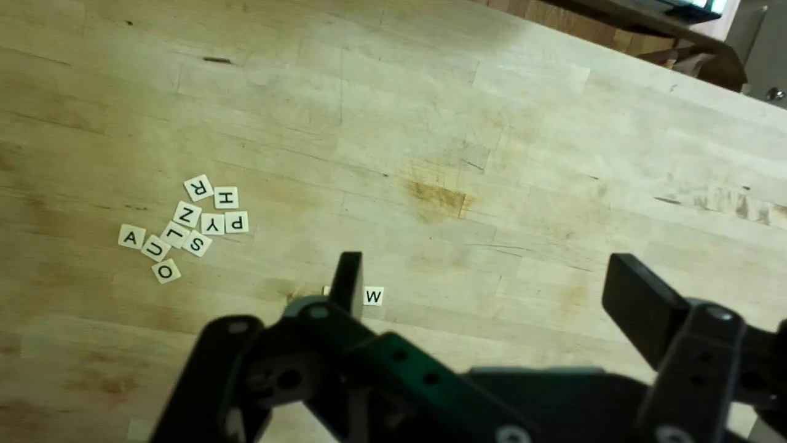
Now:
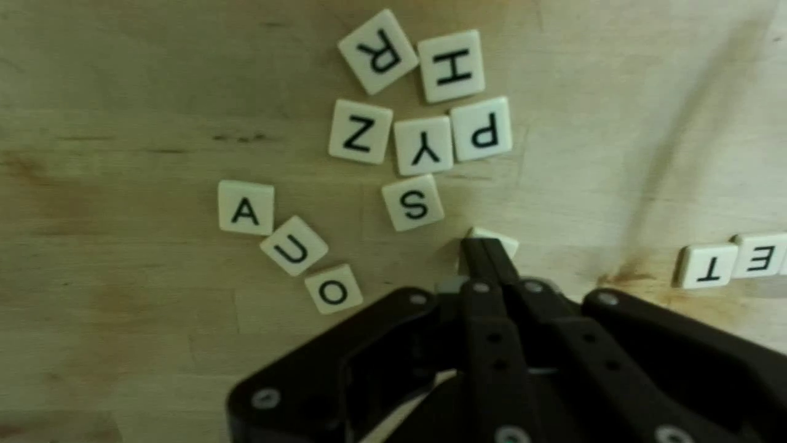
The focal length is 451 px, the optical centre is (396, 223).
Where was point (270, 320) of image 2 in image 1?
[128, 293]
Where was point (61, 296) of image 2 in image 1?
[24, 264]
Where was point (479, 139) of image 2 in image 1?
[235, 225]
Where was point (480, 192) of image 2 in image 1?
[236, 247]
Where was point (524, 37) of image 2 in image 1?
[255, 192]
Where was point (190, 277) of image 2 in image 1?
[95, 264]
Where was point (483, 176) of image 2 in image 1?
[238, 241]
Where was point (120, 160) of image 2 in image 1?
[81, 207]
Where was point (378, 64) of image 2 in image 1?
[198, 191]
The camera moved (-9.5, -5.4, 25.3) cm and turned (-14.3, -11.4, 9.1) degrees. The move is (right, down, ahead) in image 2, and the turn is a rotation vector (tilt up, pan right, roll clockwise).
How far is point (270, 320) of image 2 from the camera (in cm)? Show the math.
Same point in image 1: (128, 293)
Lens distortion: small
Without the rotation = (128, 293) rotated by (14.3, 11.4, -9.1) degrees = (245, 209)
Disparity in y = 209 - 320 = -111 px
Pixels from centre = 209 - 223 = -14 px
Depth = (focal length * move down - pixels from centre * move ahead) / disparity = (451 * (-5.4) - (-14) * 25.3) / (-111) = (-2435.4 - (-354.2)) / (-111) = -2081.2 / (-111) = 18.7 cm
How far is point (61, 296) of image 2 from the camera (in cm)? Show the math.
Same point in image 1: (24, 264)
Lens distortion: small
Without the rotation = (24, 264) rotated by (14.3, 11.4, -9.1) degrees = (157, 197)
Disparity in y = 197 - 296 = -99 px
Pixels from centre = 197 - 223 = -26 px
Depth = (focal length * move down - pixels from centre * move ahead) / disparity = (451 * (-5.4) - (-26) * 25.3) / (-99) = (-2435.4 - (-657.8)) / (-99) = -1777.6 / (-99) = 18.0 cm
